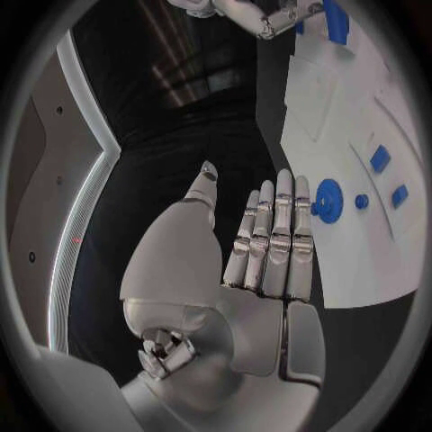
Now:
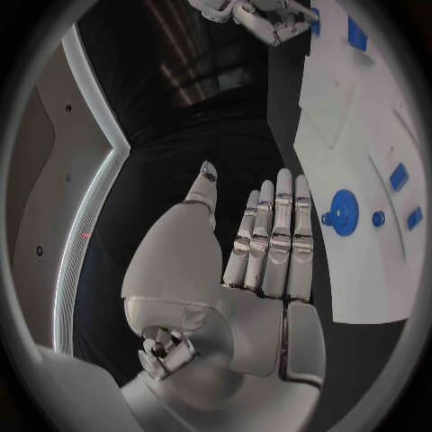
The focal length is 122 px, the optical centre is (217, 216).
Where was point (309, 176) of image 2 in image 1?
[295, 170]
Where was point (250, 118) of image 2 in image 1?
[240, 118]
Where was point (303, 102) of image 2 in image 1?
[288, 100]
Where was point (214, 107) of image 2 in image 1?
[205, 108]
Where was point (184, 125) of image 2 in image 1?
[175, 126]
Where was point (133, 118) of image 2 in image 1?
[124, 120]
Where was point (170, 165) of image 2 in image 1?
[161, 166]
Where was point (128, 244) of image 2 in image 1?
[120, 246]
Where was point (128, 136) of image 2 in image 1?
[118, 138]
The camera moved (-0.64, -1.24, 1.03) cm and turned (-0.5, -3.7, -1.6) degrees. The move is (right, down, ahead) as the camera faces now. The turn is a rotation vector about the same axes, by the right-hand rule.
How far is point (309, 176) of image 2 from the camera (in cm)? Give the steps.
Match in image 1: (295, 170)
Lens distortion: too large to triangulate
Estimated depth ≈ 25.1 cm
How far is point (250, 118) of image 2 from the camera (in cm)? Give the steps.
Match in image 1: (240, 118)
Lens distortion: too large to triangulate
Estimated depth ≈ 110.1 cm
